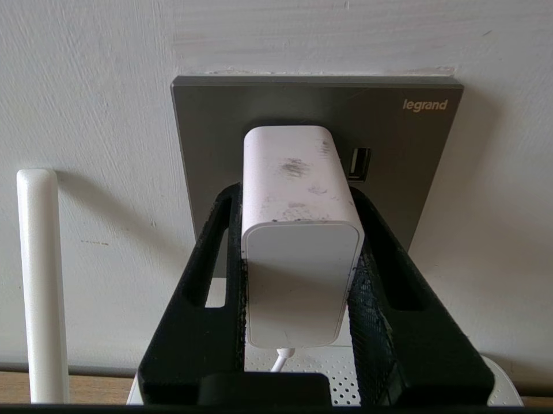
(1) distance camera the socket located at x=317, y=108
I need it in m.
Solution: Roughly 0.12 m.
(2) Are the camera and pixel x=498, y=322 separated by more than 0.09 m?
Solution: Yes.
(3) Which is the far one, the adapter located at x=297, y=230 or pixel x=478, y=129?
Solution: Pixel x=478, y=129.
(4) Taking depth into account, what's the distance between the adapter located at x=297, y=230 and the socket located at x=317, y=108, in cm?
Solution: Roughly 5 cm.
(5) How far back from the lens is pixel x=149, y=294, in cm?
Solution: Roughly 19 cm.
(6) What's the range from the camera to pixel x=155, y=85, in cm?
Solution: Roughly 12 cm.
